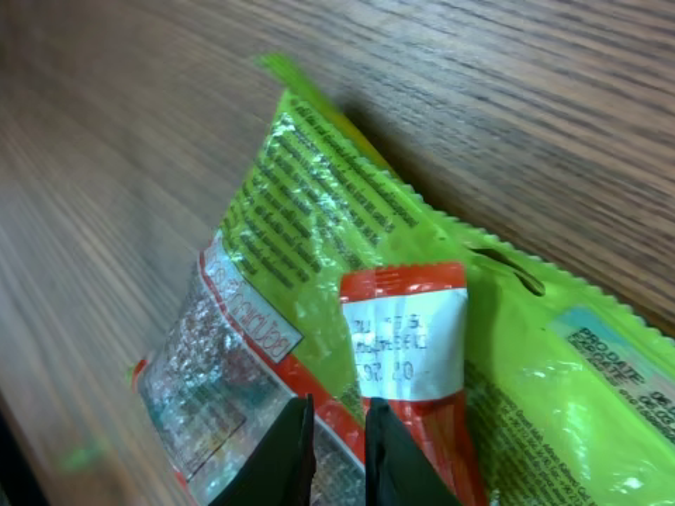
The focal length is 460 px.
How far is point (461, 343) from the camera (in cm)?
11.3
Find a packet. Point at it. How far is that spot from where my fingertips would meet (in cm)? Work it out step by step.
Where the fingertips would meet: at (337, 419), depth ≈ 9.5 cm
Packet: at (404, 301), depth ≈ 11.2 cm
Forward = object depth - fingertip depth = 11.2 - 9.5 = 1.7 cm
Right of the fingertips ≈ 1.6 cm
Down from the fingertips ≈ -2.3 cm
Straight-line distance = √(forward² + right² + down²) = √(1.7² + 1.6² + (-2.3)²) = 3.3 cm
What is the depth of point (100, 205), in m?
0.23
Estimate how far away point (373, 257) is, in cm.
12.5
